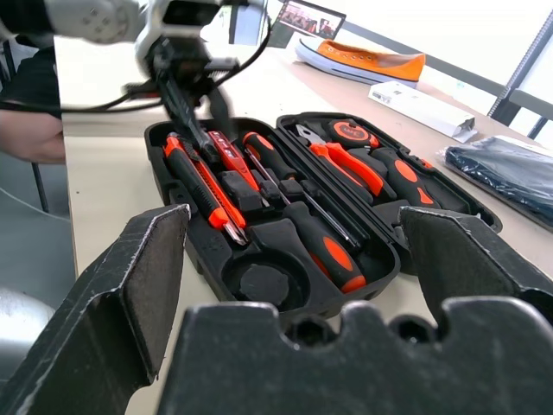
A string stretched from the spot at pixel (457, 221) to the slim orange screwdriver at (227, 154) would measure 27.1 centimeters.
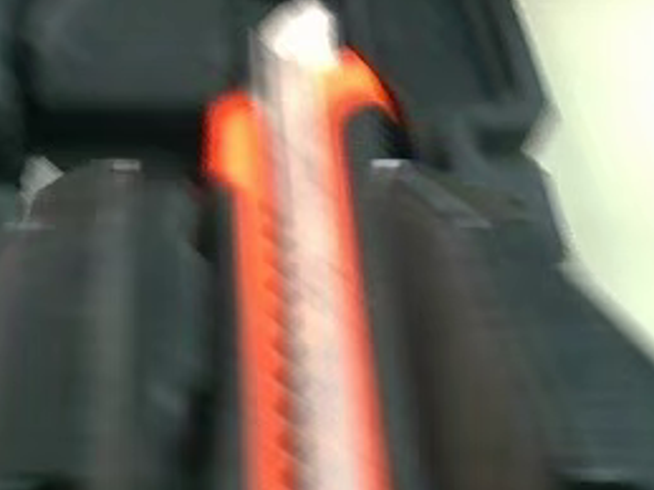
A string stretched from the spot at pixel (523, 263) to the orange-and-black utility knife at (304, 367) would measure 2.0 centimeters.
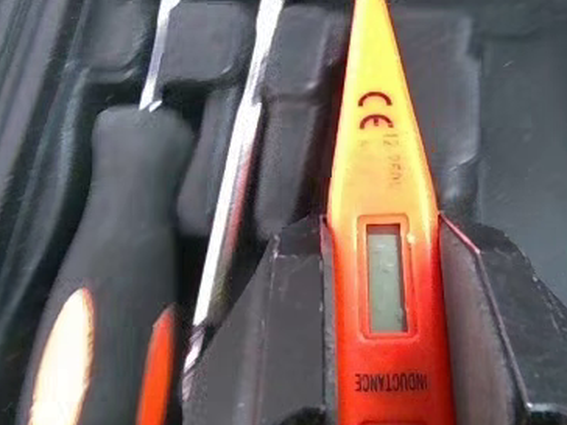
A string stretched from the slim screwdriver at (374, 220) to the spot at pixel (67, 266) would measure 5.8 centimeters.
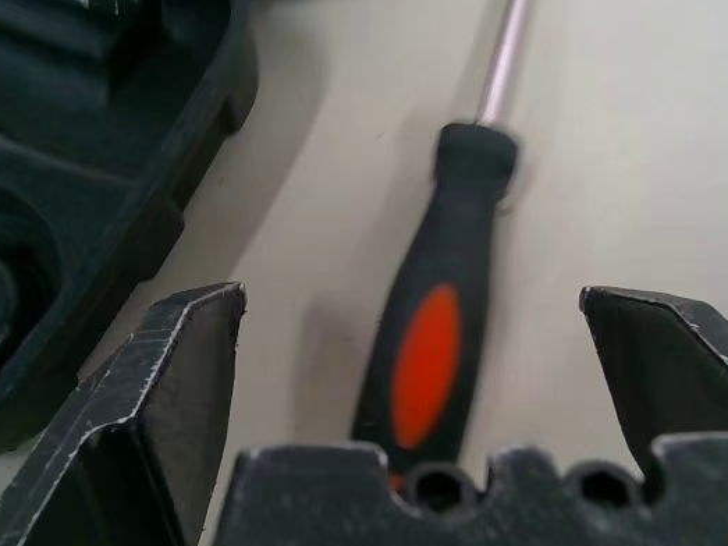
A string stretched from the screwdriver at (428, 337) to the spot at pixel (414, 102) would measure 6.7 centimeters.
